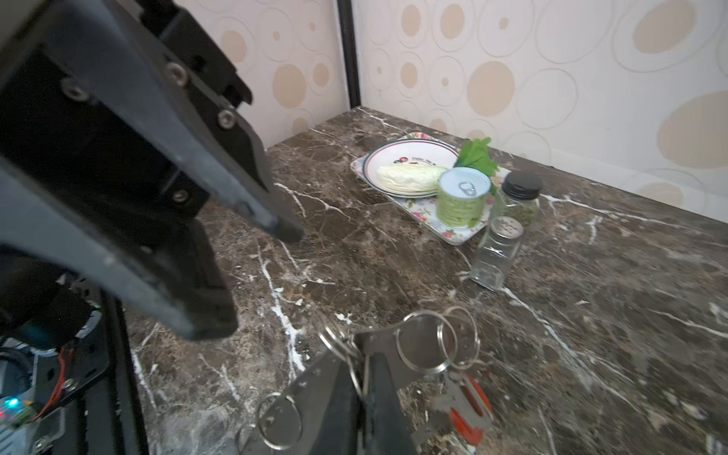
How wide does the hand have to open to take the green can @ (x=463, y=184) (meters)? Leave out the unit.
0.071
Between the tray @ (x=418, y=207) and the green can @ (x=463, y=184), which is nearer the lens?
green can
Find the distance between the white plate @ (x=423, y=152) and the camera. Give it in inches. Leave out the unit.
21.9
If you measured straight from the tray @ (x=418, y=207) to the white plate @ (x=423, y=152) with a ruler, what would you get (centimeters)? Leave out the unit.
16.4
